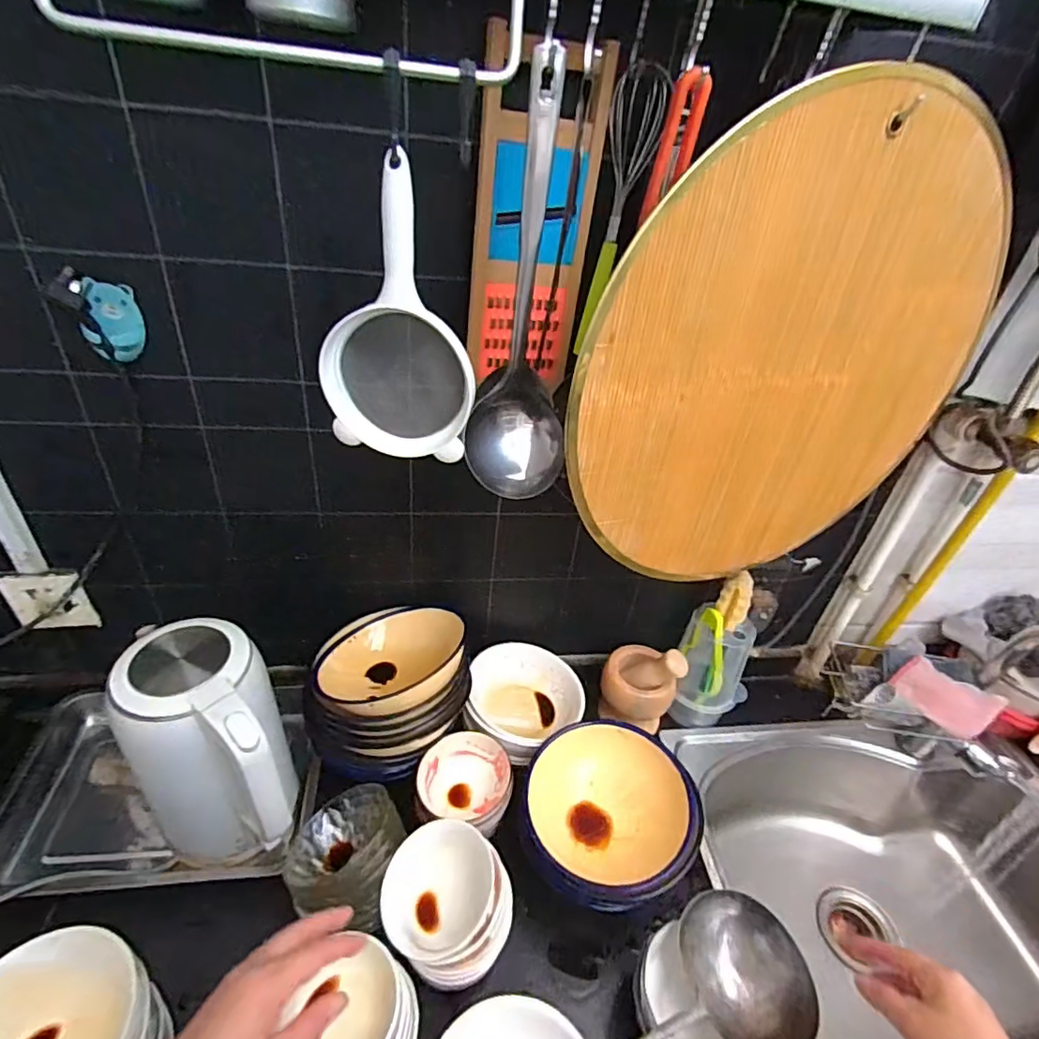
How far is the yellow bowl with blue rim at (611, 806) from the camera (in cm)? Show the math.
Edges: (611, 721), (611, 913)
Real size ≈ 22.6 cm
Size in the image = 913 - 721 = 192 px
Focal length ≈ 580 px
Distance = focal length × real size / size in the image = 580 × 22.6 / 192 = 68.3 cm
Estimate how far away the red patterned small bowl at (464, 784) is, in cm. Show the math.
Edges: (484, 734), (484, 836)
Real size ≈ 12.4 cm
Size in the image = 836 - 734 = 102 px
Distance = focal length × real size / size in the image = 580 × 12.4 / 102 = 70.5 cm
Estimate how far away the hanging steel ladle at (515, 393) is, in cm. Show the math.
Edges: (535, 46), (529, 498)
Real size ≈ 33.9 cm
Size in the image = √((535 - 529)² + (498 - 46)²) = 452 px
Distance = focal length × real size / size in the image = 580 × 33.9 / 452 = 43.5 cm
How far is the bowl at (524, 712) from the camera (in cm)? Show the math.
Edges: (524, 642), (524, 766)
Real size ≈ 17.3 cm
Size in the image = 766 - 642 = 124 px
Distance = focal length × real size / size in the image = 580 × 17.3 / 124 = 80.9 cm
